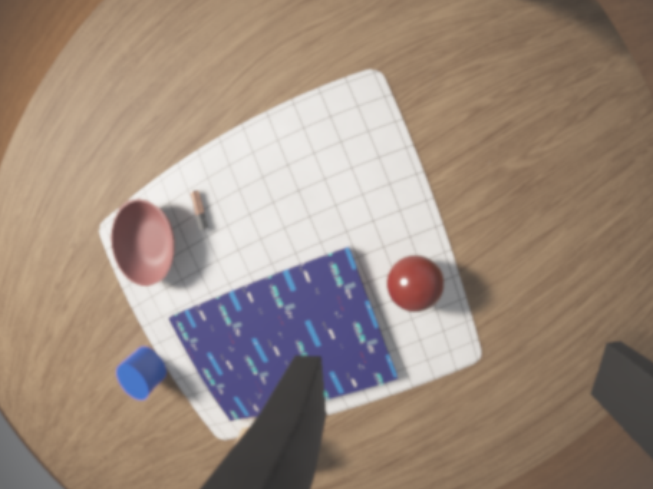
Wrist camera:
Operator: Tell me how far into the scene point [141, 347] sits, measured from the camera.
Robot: Maybe 368 millimetres.
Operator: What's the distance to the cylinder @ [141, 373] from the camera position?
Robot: Approximately 324 millimetres.
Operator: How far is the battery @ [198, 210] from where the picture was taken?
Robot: Around 317 millimetres.
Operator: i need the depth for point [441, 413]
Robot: The camera is 341 millimetres from point [441, 413].
